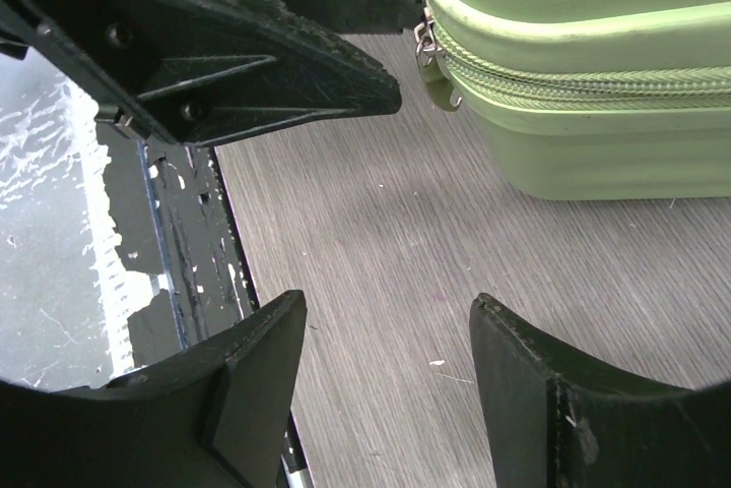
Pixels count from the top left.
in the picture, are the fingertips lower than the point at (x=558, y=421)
no

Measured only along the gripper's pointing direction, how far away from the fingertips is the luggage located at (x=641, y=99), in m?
0.015 metres

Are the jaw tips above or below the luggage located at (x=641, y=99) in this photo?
below

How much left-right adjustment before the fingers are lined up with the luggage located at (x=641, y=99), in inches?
2.5 inches right

